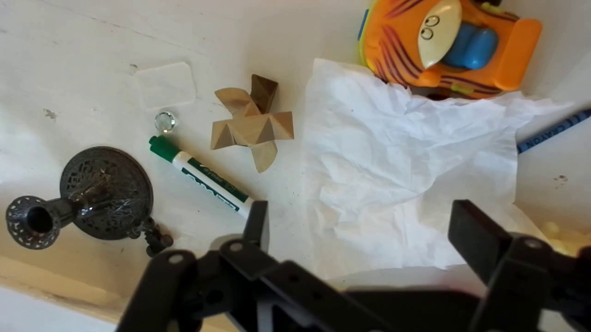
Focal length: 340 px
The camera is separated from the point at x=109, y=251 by 35.1 cm.
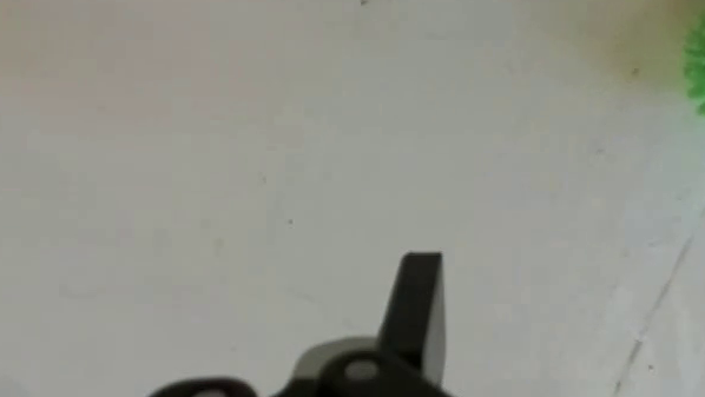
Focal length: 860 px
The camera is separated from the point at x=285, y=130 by 21.1 cm.
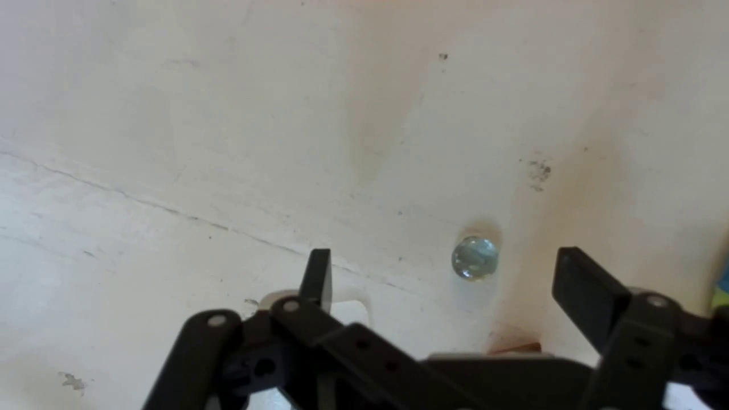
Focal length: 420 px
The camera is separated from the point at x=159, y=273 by 18.8 cm.
